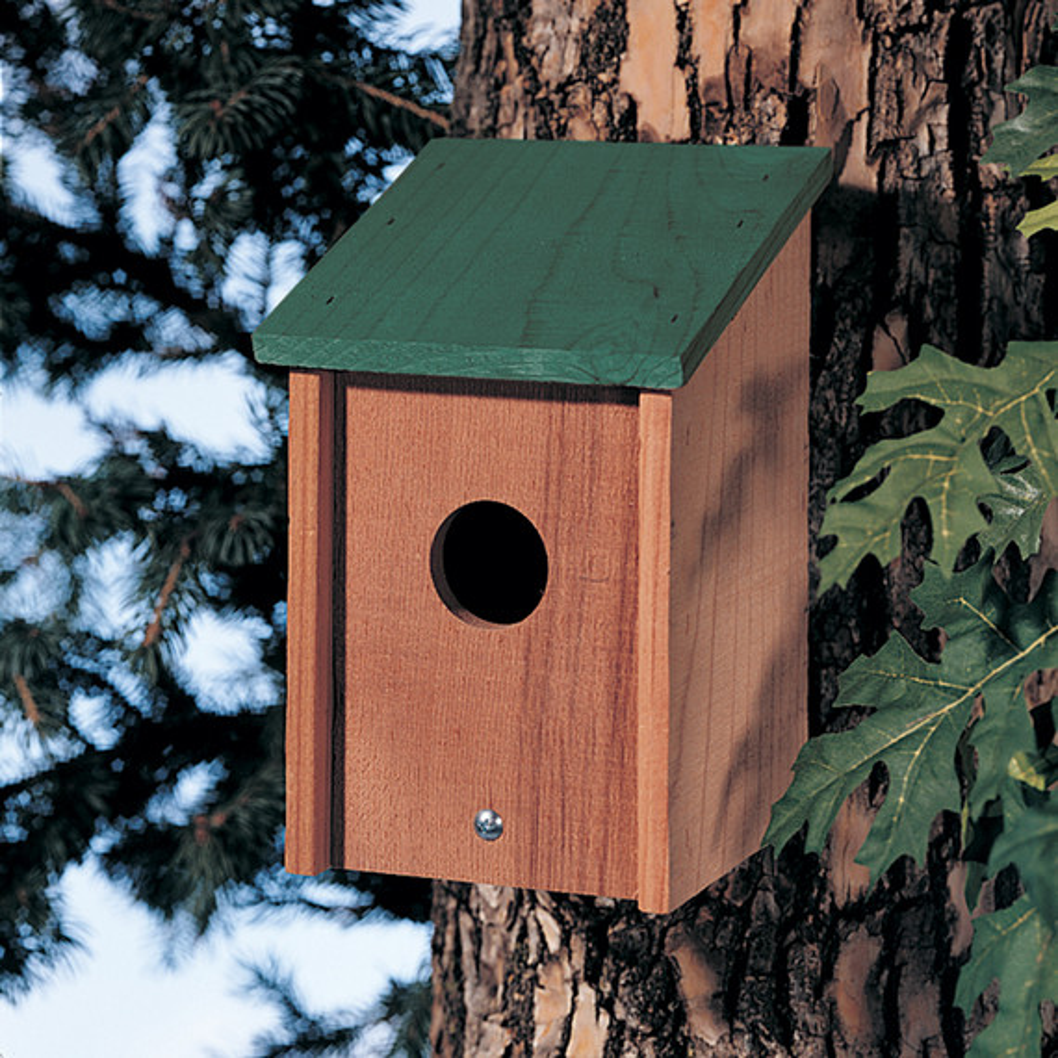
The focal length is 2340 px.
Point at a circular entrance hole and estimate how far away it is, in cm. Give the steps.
Location: (489, 563)
Opposite edges: (468, 503), (511, 622)
Size in pixels = √((511 − 468)² + (622 − 503)²) = 127 px
Actual size ≈ 4.2 cm
Distance = focal length × actual size ÷ size in pixels = 2340 × 4.2 ÷ 127 = 77.4 cm
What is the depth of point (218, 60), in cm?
99.3
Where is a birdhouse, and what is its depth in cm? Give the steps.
Location: (550, 518)
Opposite edges: (505, 880), (594, 145)
Size in pixels = √((594 − 505)² + (880 − 145)²) = 740 px
Actual size ≈ 21.5 cm
Distance = focal length × actual size ÷ size in pixels = 2340 × 21.5 ÷ 740 = 68.0 cm
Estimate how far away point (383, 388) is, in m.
0.677
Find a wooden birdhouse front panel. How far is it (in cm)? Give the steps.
Location: (474, 637)
Opposite edges: (481, 385), (496, 882)
Size in pixels = √((496 − 481)² + (882 − 385)²) = 497 px
Actual size ≈ 14.3 cm
Distance = focal length × actual size ÷ size in pixels = 2340 × 14.3 ÷ 497 = 67.3 cm
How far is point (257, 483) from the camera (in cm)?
100.4
